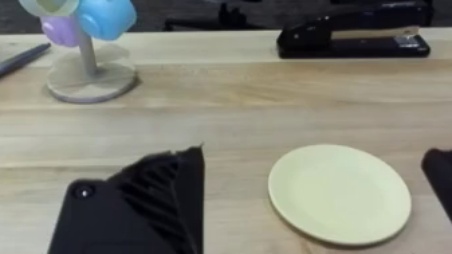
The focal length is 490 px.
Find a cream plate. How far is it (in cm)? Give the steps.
Location: (338, 194)
Opposite edges: (269, 172), (408, 218)
Apparent size = sqrt((408 - 269)**2 + (218 - 172)**2) = 146 px
Physical size ~ 11.5 cm
Depth = focal length * physical size / apparent size = 490 * 11.5 / 146 = 38.6 cm
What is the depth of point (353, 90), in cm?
54.1
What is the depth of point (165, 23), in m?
2.573
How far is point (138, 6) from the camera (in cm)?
286.4
